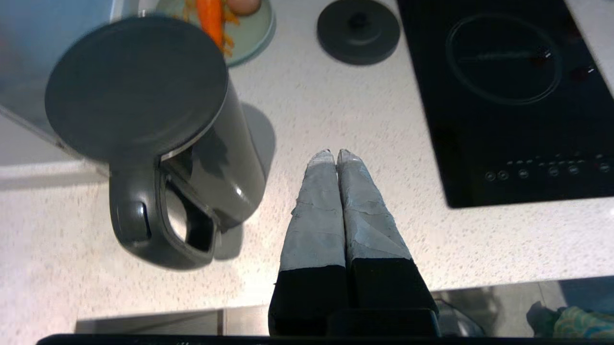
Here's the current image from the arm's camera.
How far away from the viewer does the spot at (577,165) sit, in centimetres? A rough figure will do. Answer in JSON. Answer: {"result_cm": 45}
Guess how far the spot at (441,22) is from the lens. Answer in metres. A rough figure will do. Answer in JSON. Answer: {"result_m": 0.53}
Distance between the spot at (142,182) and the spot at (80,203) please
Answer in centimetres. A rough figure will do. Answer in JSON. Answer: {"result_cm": 31}
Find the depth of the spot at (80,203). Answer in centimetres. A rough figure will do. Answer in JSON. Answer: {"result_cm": 42}
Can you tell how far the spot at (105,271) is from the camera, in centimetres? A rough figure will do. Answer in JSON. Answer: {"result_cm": 39}
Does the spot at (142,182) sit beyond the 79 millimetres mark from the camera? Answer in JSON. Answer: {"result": true}
